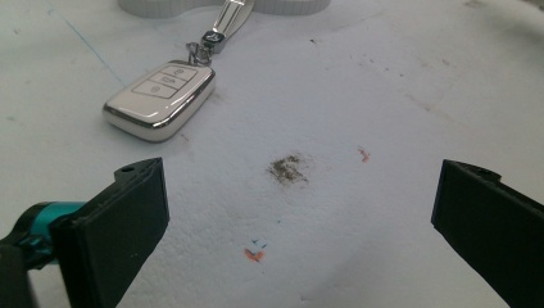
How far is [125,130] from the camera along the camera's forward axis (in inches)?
6.23

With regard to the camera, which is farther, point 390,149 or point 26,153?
point 390,149

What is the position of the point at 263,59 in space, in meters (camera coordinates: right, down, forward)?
(-0.007, -0.079, 0.234)

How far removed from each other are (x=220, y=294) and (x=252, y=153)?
0.080 metres

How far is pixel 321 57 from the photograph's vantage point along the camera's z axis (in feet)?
0.832

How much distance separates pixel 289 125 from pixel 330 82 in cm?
6.7

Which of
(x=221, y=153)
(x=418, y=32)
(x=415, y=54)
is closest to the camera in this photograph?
(x=221, y=153)

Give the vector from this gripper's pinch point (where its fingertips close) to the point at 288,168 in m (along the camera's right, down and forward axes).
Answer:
(0.000, 0.001, 0.055)

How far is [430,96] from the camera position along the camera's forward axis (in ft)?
0.806

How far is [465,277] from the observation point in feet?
0.477

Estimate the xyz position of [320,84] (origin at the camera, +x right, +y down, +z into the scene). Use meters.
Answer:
(0.039, -0.057, 0.227)

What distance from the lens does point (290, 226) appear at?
145mm

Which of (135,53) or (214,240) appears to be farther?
(135,53)

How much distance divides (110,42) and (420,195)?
0.245 metres

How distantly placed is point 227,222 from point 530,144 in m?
0.258

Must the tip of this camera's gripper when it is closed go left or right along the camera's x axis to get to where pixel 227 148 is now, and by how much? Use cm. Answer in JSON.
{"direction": "left", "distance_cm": 3.7}

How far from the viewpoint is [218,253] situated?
0.130m

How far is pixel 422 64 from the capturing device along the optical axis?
282 mm

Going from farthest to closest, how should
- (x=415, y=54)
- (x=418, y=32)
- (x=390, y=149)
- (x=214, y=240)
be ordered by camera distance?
(x=418, y=32)
(x=415, y=54)
(x=390, y=149)
(x=214, y=240)

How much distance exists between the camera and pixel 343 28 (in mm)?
298

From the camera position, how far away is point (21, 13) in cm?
21.3

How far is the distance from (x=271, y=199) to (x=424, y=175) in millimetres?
108

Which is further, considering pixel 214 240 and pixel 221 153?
pixel 221 153

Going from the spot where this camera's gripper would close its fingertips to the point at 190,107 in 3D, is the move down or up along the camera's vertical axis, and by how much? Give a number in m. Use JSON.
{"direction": "up", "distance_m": 0.036}

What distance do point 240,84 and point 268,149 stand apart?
6.4 centimetres

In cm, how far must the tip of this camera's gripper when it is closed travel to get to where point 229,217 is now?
4.9

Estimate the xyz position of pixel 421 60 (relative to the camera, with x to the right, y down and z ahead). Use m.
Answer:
(0.154, -0.096, 0.286)
